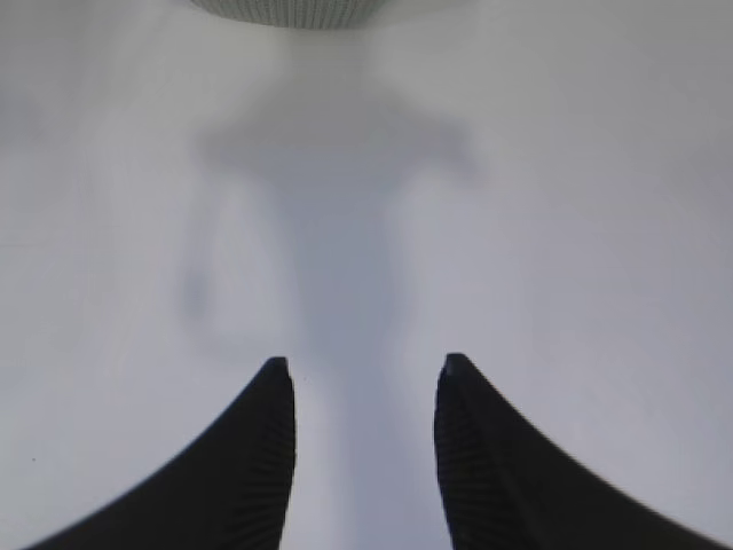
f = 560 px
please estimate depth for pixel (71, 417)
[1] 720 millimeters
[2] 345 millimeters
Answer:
[2] 345 millimeters
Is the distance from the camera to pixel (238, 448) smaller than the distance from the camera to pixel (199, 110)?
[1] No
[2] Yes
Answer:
[2] Yes
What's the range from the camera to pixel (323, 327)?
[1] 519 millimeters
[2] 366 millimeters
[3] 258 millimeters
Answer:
[2] 366 millimeters
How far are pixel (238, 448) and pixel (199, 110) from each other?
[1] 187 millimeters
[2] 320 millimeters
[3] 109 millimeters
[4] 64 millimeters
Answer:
[2] 320 millimeters
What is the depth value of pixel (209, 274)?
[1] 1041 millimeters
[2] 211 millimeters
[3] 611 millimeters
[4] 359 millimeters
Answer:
[4] 359 millimeters
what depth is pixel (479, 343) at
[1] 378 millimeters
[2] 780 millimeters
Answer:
[1] 378 millimeters
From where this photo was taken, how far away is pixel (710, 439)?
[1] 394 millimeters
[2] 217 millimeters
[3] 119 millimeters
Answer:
[1] 394 millimeters
